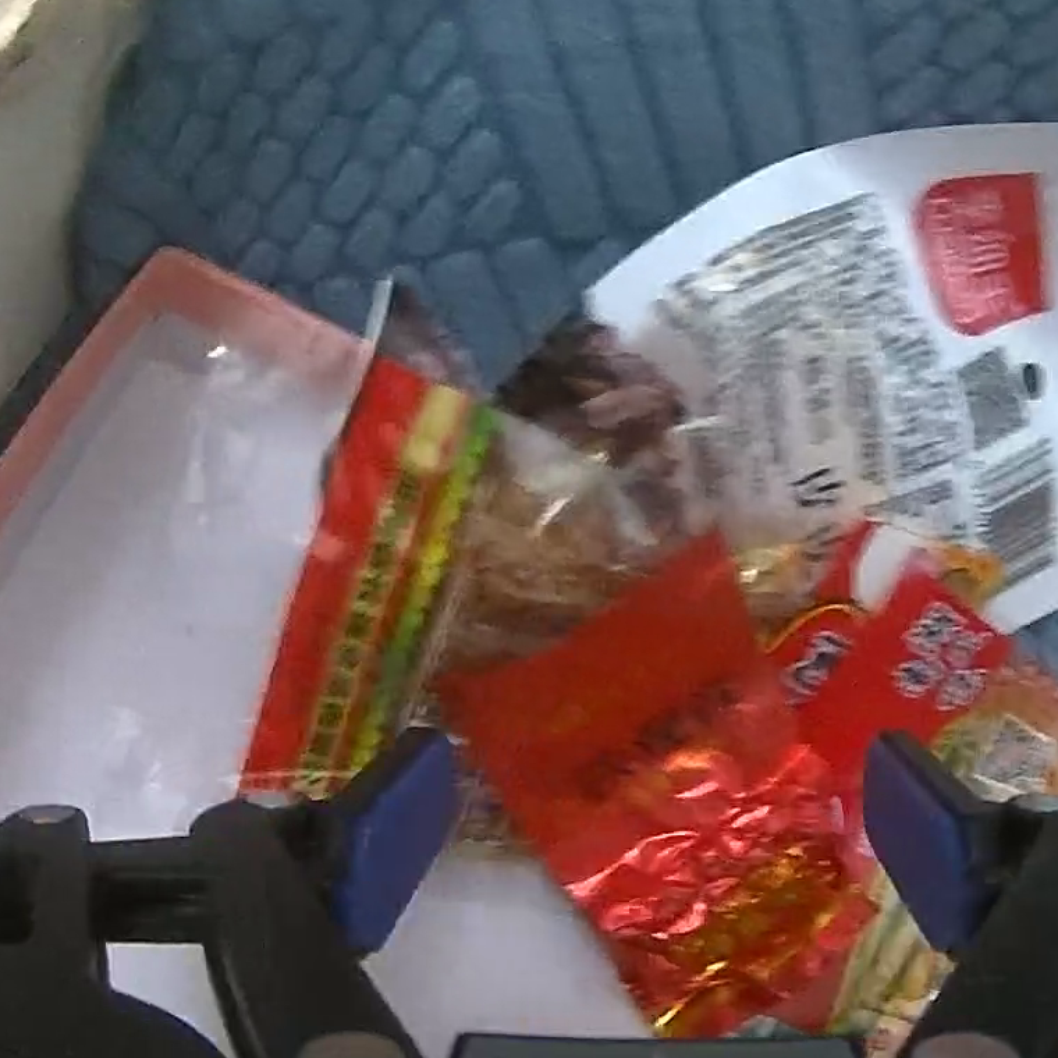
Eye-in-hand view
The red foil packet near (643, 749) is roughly 5.0 cm across.
